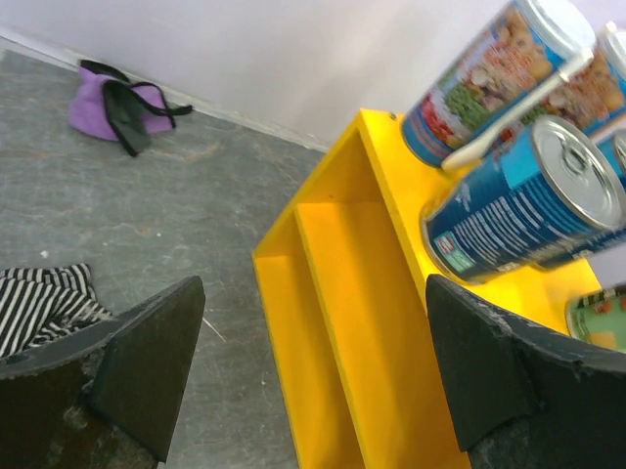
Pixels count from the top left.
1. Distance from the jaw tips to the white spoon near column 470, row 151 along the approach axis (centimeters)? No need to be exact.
18
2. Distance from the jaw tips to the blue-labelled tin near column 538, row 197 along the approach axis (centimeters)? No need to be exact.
8
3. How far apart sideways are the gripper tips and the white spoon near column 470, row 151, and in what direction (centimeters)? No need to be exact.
13 right
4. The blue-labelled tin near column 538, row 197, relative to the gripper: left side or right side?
right
